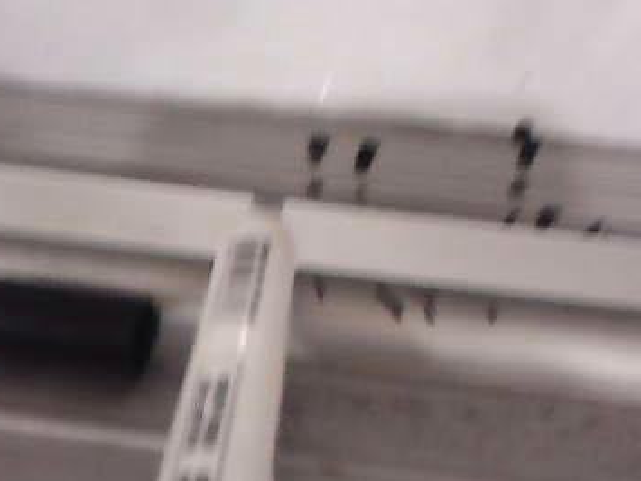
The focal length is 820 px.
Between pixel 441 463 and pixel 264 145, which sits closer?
pixel 441 463

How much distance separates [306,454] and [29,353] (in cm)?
5.4

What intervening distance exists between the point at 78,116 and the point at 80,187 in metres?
0.014

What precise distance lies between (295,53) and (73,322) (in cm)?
6.5

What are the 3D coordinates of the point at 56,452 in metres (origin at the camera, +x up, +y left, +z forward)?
(-0.035, 0.044, 0.136)

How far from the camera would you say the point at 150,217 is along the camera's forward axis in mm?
166

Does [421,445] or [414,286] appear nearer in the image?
[421,445]

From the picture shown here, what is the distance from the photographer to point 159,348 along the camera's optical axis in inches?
6.19

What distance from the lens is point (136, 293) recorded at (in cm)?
16.0

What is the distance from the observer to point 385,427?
14.5 centimetres

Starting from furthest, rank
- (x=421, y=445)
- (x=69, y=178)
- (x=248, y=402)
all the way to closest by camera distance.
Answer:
(x=69, y=178)
(x=421, y=445)
(x=248, y=402)

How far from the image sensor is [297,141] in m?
0.161

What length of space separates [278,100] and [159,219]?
35 millimetres

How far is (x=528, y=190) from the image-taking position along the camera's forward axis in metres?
0.160

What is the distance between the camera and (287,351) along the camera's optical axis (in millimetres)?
160

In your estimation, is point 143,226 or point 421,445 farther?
point 143,226

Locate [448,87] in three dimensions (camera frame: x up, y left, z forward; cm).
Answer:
(2.8, -2.4, 15.3)

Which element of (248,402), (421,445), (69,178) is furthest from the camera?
(69,178)

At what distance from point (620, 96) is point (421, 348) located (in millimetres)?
59

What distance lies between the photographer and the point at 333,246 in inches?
6.51

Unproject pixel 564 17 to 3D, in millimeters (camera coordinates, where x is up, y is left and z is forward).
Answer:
(38, -42, 143)

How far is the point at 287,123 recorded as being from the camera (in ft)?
0.525

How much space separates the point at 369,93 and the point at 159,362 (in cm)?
6.4
